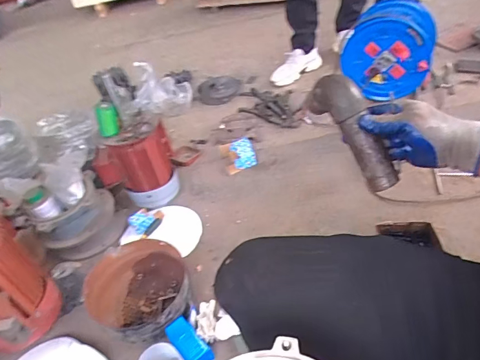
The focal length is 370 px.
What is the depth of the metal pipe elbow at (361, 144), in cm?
57.7
